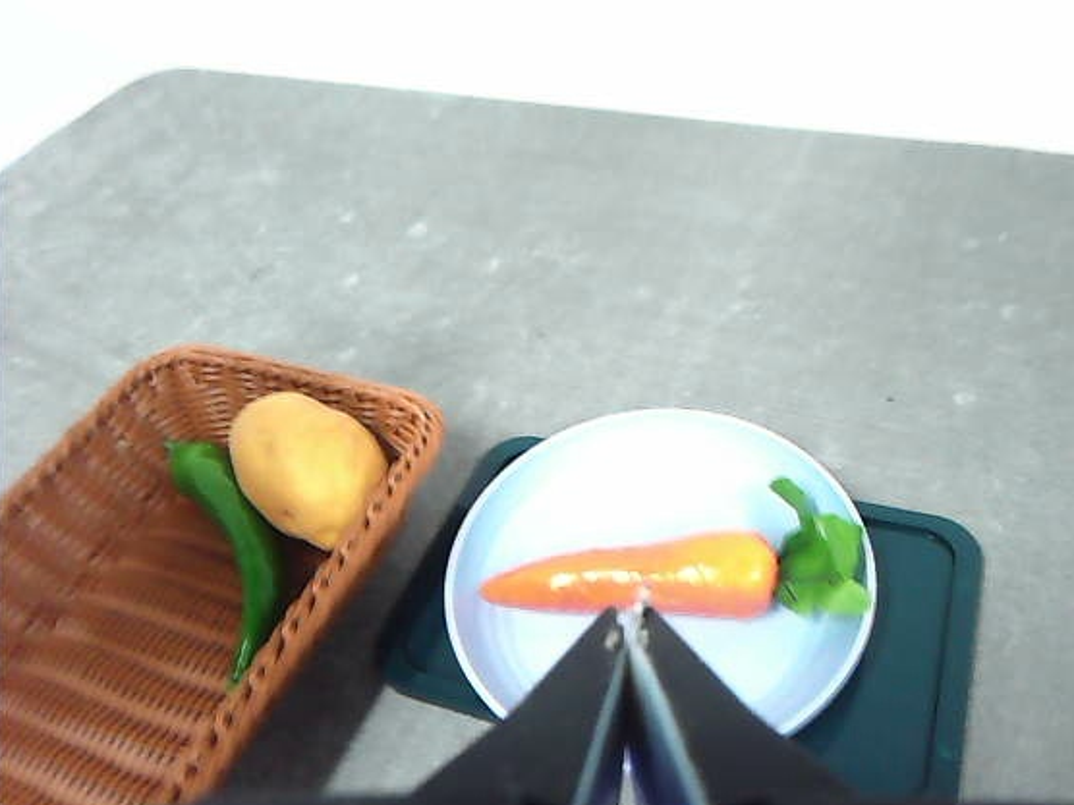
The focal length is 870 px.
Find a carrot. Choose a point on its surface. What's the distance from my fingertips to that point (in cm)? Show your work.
Where the fingertips would meet: at (634, 669), depth: about 12.3 cm
Carrot: at (642, 578), depth: about 39.2 cm
Ahead = object depth - fingertip depth = 39.2 - 12.3 = 26.9 cm
Right of the fingertips: about 0.6 cm
Down from the fingertips: about 2.4 cm
Total distance = sqrt(ahead^2 + right^2 + down^2) = sqrt(26.9^2 + 0.6^2 + 2.4^2) = 27.0 cm
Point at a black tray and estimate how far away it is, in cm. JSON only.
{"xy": [924, 638], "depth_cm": 39.9}
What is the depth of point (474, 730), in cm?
39.2
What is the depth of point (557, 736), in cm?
8.9
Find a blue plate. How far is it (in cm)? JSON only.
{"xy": [576, 464], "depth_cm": 45.9}
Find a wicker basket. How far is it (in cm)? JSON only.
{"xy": [111, 618], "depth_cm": 43.7}
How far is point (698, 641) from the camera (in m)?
0.402
